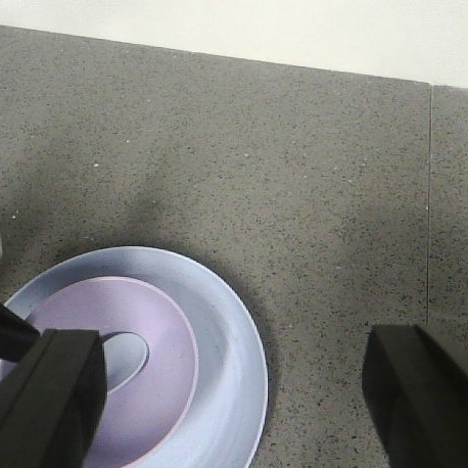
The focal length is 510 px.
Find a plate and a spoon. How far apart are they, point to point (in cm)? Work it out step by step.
Plate: pixel (208, 454), depth ~ 36.2 cm
Spoon: pixel (125, 347), depth ~ 40.0 cm
Difference in the image plane ~ 9.5 cm
Depth difference = 40.0 - 36.2 = 3.8 cm
Straight-line distance = sqrt(difference in the image plane**2 + depth difference**2) = sqrt(9.5**2 + 3.8**2) = 10.2 cm
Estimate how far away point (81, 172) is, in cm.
50.8
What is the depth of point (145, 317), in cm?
39.3
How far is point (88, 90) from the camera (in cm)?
57.0
